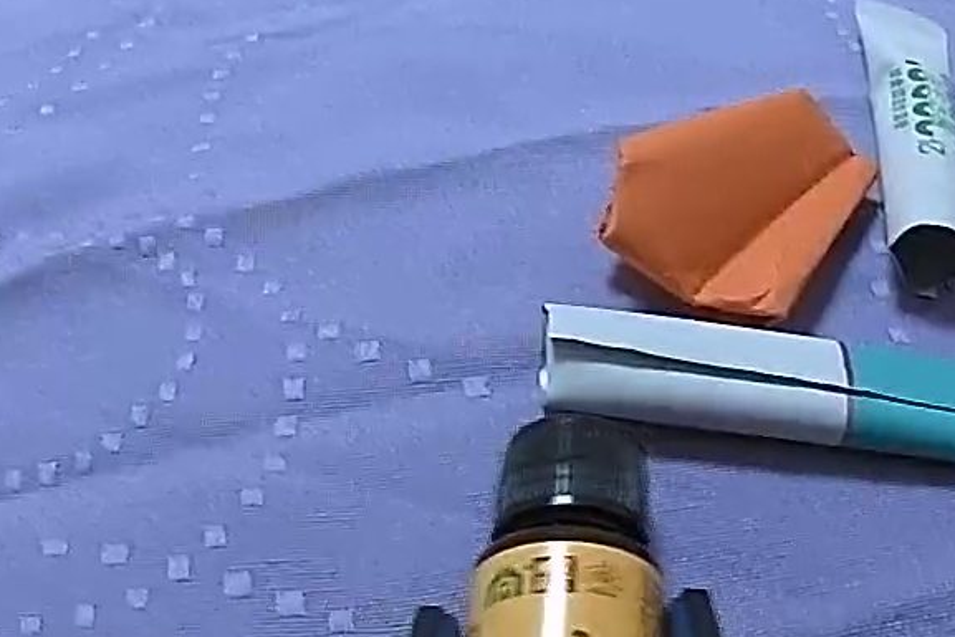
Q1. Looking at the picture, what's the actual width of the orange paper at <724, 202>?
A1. About 3.7 cm.

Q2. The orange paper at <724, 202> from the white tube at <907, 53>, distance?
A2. About 7.8 cm.

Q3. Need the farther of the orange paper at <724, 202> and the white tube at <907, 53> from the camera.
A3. The white tube.

